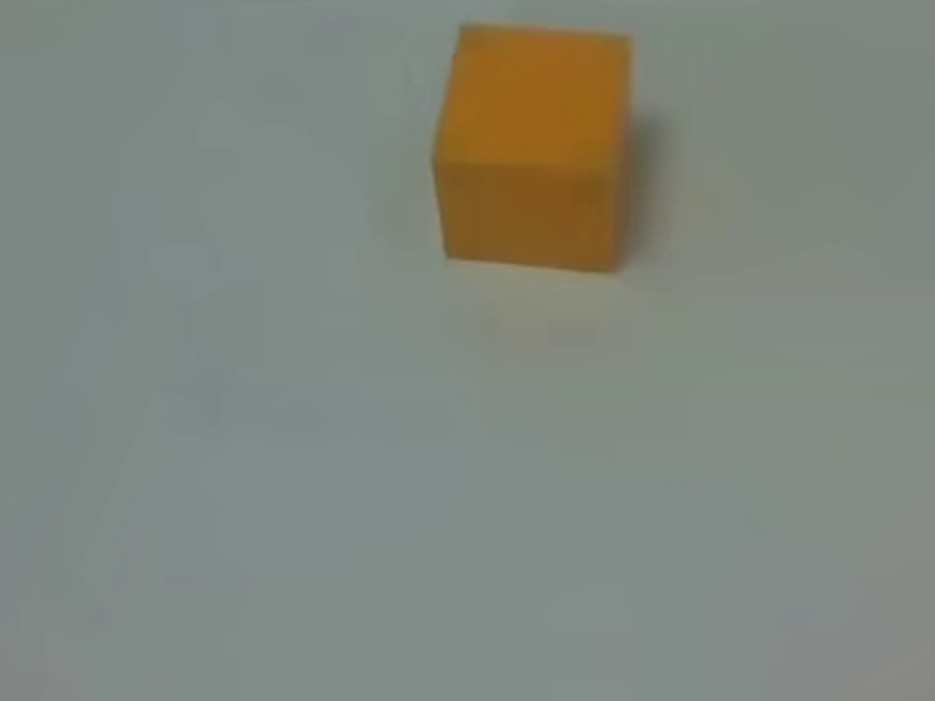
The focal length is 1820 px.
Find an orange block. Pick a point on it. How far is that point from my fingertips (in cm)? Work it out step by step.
Where the fingertips would meet: at (400, 654), depth ~ 12.0 cm
Orange block: at (531, 136), depth ~ 39.6 cm
Forward = object depth - fingertip depth = 39.6 - 12.0 = 27.6 cm
Right of the fingertips ~ 3.4 cm
Down from the fingertips ~ -4.4 cm
Distance = sqrt(forward**2 + right**2 + down**2) = sqrt(27.6**2 + 3.4**2 + (-4.4)**2) = 28.2 cm
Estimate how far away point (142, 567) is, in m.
0.385
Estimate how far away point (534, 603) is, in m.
0.372
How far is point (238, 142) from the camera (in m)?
0.455
